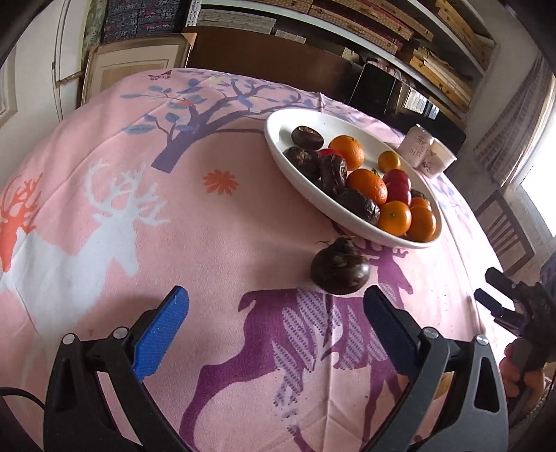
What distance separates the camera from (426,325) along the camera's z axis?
0.152m

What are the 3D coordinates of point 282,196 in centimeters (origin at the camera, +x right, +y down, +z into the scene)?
(0.7, -3.0, 19.7)

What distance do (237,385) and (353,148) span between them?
0.246 meters

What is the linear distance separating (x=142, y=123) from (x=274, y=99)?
262mm

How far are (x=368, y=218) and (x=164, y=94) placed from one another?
0.371 metres

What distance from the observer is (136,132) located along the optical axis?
195 millimetres

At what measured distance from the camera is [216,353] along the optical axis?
0.339 feet

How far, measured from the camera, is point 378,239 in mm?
158

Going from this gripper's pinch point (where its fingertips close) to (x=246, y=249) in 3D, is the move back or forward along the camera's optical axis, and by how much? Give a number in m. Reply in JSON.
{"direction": "forward", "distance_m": 0.021}

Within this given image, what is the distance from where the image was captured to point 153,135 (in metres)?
0.201

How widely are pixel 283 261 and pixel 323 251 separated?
0.102 ft

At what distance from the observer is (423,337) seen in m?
0.061

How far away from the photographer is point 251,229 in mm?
164

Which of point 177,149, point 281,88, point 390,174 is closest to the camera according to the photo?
point 177,149

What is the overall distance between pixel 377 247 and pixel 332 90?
43.01 inches

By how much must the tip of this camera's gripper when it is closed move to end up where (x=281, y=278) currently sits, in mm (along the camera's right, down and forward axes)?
(5, 0, 16)

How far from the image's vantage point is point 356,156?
0.740 feet

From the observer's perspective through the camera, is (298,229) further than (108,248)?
Yes

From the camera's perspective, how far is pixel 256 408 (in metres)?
0.088

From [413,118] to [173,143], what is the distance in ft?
4.329

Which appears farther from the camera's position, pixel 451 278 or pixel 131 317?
pixel 451 278

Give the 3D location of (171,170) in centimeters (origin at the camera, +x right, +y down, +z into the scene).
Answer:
(-9.6, -5.4, 17.7)

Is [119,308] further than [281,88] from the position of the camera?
No

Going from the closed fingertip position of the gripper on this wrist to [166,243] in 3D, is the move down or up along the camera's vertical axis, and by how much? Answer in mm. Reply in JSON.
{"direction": "up", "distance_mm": 25}

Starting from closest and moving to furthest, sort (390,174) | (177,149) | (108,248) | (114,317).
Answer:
1. (114,317)
2. (108,248)
3. (177,149)
4. (390,174)

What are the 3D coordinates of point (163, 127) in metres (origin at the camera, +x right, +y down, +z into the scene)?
(-0.137, -0.124, 0.216)

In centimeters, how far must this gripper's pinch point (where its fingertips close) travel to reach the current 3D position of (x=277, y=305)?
1.6
